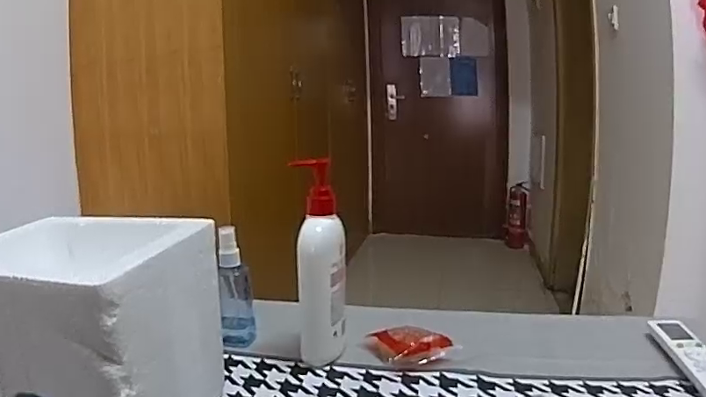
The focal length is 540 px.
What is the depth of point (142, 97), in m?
1.652
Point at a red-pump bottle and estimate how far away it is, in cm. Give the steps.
Location: (320, 279)
Edge pixels: (317, 158), (325, 364)
Apparent size = sqrt((325 - 317)^2 + (364 - 158)^2) = 206 px
Actual size: about 20.0 cm
Distance = focal length * actual size / apparent size = 540 * 20.0 / 206 = 52.4 cm
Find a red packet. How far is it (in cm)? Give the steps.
Location: (408, 343)
Edge pixels: (370, 350), (451, 339)
Apparent size = sqrt((451 - 370)^2 + (350 - 339)^2) = 82 px
Actual size: about 8.3 cm
Distance = focal length * actual size / apparent size = 540 * 8.3 / 82 = 54.7 cm
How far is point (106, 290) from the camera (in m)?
0.295
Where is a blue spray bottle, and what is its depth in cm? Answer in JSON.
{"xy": [235, 296], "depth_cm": 57.6}
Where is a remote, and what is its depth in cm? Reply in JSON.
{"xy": [699, 358], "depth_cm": 40.8}
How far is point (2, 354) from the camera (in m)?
0.324
